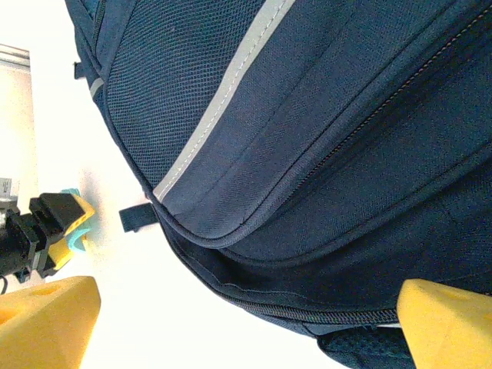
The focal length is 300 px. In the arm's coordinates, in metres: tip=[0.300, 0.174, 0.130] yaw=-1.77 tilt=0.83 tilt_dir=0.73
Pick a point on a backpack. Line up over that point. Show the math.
Backpack: pixel (303, 140)
Going straight down, the gripper lands at: (340, 254)
Gap right in the picture ≈ -0.002 m
Gap up in the picture ≈ 0.052 m
Picture right, in the arm's axes = (cos(yaw), sin(yaw)) = (cos(-1.77), sin(-1.77)) = (-0.198, -0.980)
Picture up, in the arm's axes = (-sin(yaw), cos(yaw)) = (0.980, -0.198)
Move = gap right * picture right + gap up * picture up = -0.002 * (-0.198, -0.980) + 0.052 * (0.980, -0.198) = (0.051, -0.008) m
New position = tip + move = (0.300, 0.174) + (0.051, -0.008) = (0.351, 0.166) m
Distance to move = sqrt(0.051^2 + (-0.008)^2) = 0.052 m
Lined up before moving (within 0.02 m)? 0.052 >= 0.02, so no
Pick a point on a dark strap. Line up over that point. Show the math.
Dark strap: pixel (137, 217)
Going straight down, the gripper lands at: (340, 254)
Gap right in the picture ≈ -0.241 m
Gap up in the picture ≈ -0.004 m
Picture right, in the arm's axes = (cos(yaw), sin(yaw)) = (cos(-1.77), sin(-1.77)) = (-0.198, -0.980)
Picture up, in the arm's axes = (-sin(yaw), cos(yaw)) = (0.980, -0.198)
Move = gap right * picture right + gap up * picture up = -0.241 * (-0.198, -0.980) + (-0.004) * (0.980, -0.198) = (0.044, 0.237) m
New position = tip + move = (0.300, 0.174) + (0.044, 0.237) = (0.344, 0.411) m
Distance to move = sqrt(0.044^2 + 0.237^2) = 0.241 m
Lined up before moving (within 0.02 m)? 0.241 >= 0.02, so no
